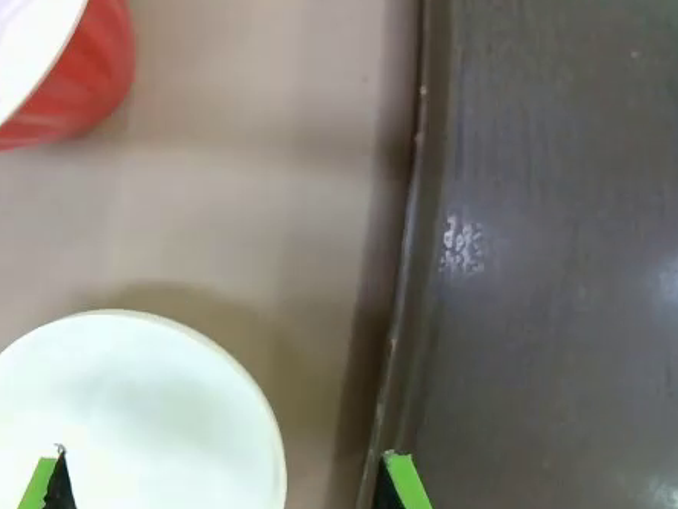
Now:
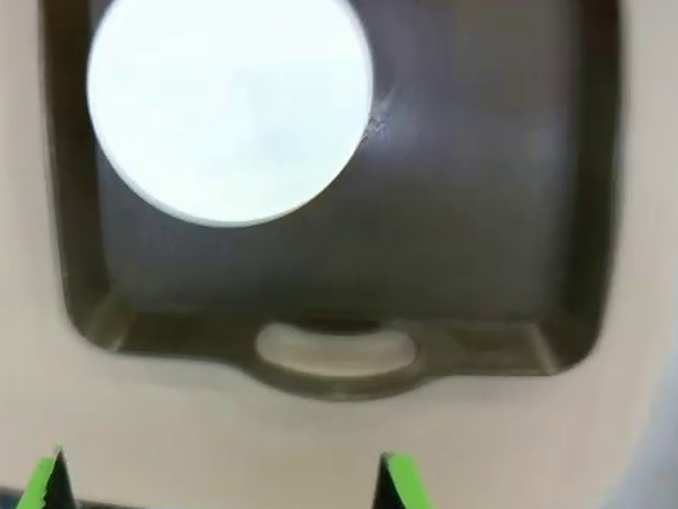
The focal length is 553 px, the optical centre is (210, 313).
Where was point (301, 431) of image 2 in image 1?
out of view
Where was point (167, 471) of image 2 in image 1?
out of view
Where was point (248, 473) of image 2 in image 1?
out of view
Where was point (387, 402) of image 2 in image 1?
out of view
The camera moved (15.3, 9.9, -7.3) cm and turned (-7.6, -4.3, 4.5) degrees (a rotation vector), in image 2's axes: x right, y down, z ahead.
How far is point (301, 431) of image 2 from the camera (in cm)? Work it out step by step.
Match in image 1: out of view, so can't triangulate
Depth by eye ≈ 32.3 cm
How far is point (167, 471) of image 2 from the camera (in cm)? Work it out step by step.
Match in image 1: out of view, so can't triangulate
Depth by eye ≈ 35.1 cm
